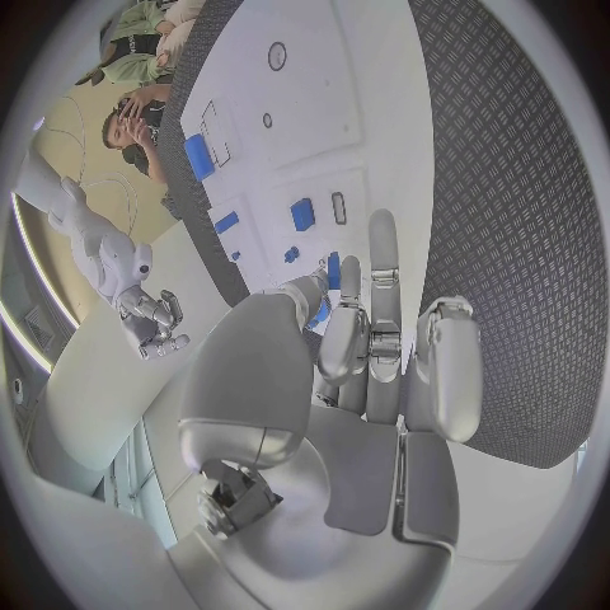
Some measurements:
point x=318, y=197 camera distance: 6 in
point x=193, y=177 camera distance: 12 in
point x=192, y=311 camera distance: 43 in
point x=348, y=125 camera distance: 4 in
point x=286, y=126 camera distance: 5 in
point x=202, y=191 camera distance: 12 in
